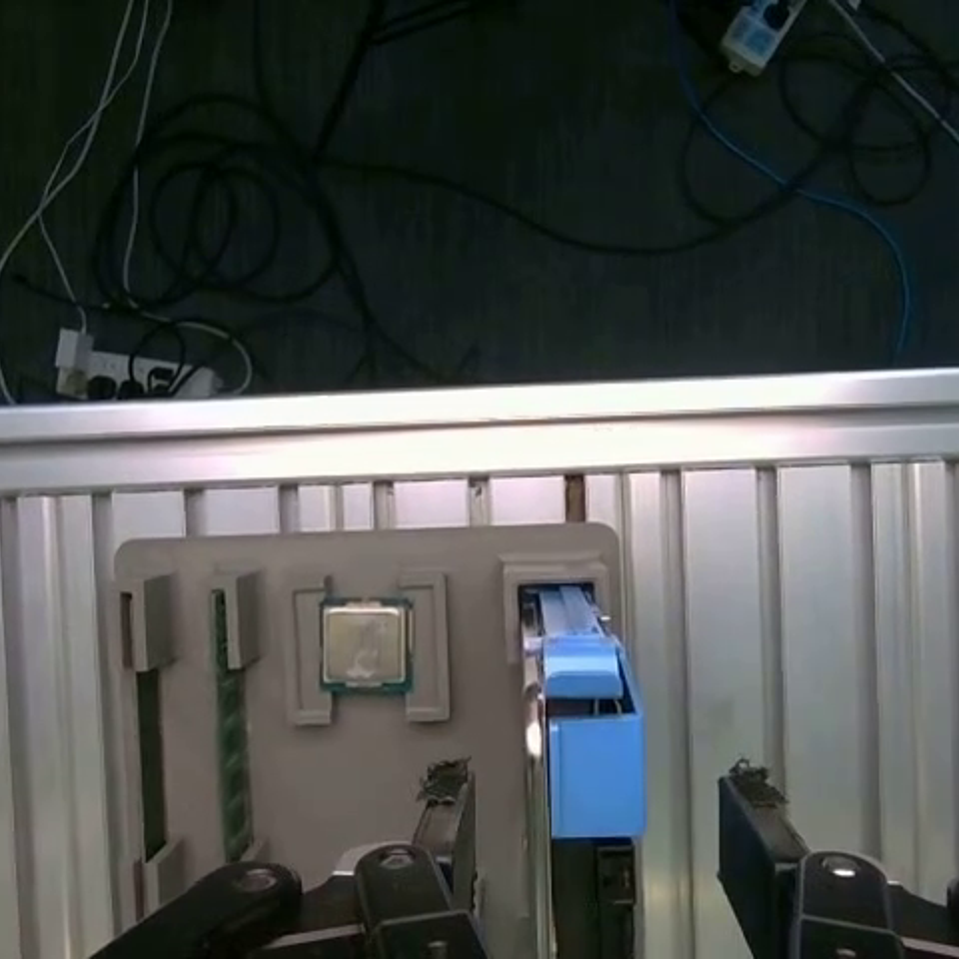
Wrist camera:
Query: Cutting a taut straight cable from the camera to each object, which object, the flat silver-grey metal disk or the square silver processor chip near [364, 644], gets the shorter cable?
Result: the flat silver-grey metal disk
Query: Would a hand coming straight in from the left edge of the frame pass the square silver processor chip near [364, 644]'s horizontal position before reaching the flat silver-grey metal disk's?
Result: yes
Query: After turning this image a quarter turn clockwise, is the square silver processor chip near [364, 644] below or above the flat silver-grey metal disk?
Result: above
